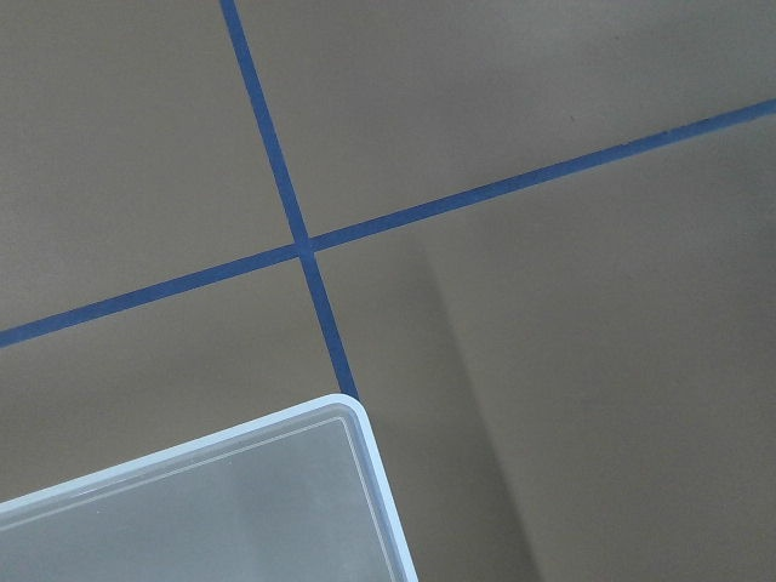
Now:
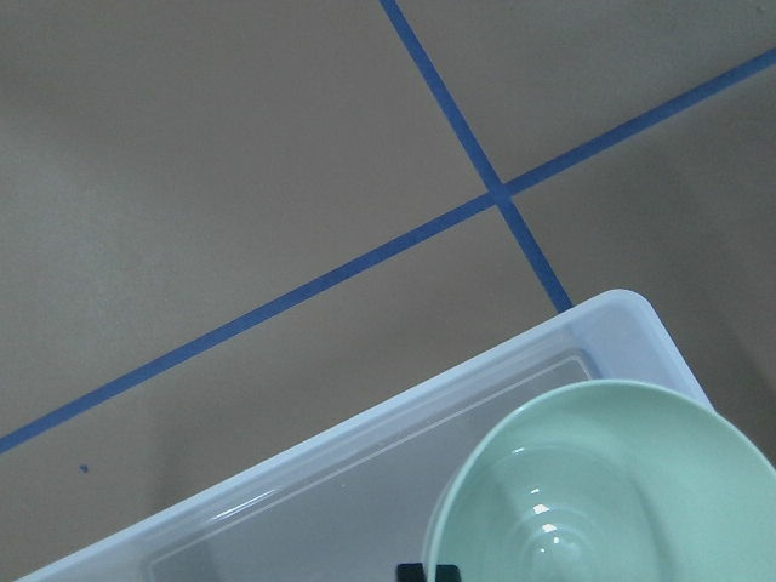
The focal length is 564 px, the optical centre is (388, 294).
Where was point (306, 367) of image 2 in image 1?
[82, 388]
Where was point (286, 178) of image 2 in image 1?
[96, 190]
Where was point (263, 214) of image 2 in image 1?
[65, 222]
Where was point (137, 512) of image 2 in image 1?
out of view
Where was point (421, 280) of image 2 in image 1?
[213, 319]
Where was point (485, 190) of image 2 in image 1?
[292, 241]
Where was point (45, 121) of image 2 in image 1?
out of view
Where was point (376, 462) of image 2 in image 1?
[136, 490]
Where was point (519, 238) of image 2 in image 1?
[314, 294]
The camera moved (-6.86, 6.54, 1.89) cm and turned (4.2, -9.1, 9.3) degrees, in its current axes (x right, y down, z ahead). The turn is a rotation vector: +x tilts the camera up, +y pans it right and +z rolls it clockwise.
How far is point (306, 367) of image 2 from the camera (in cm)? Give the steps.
In image 1: (82, 388)
Lens distortion: small
Without the rotation = (82, 388) rotated by (-4.2, 9.1, -9.3) degrees = (206, 462)
Parallax in x = 206 - 306 = -100 px
Pixels from centre = 206 - 388 = -182 px
Depth = (focal length · move right - pixels from centre · move ahead) / parallax = (564 · (-6.86) - (-182) · 1.89) / (-100) = (-3869.04 - (-343.98)) / (-100) = -3525.06 / (-100) = 35.3 cm
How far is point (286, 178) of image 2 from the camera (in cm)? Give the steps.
In image 1: (96, 190)
Lens distortion: small
Without the rotation = (96, 190) rotated by (-4.2, 9.1, -9.3) degrees = (195, 275)
Parallax in y = 275 - 178 = 97 px
Pixels from centre = 275 - 294 = -19 px
Depth = (focal length · move down - pixels from centre · move ahead) / parallax = (564 · 6.54 - (-19) · 1.89) / 97 = (3688.56 - (-35.91)) / 97 = 3724.47 / 97 = 38.4 cm
